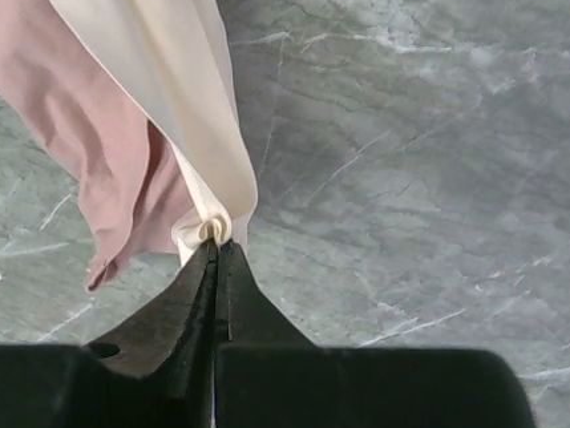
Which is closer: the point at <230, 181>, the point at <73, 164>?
The point at <230, 181>

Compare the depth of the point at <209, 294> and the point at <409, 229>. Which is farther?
The point at <409, 229>

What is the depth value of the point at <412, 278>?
249 mm

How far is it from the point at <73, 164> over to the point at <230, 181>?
90 mm

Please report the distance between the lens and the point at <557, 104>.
201 mm

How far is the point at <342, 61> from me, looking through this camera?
201 mm

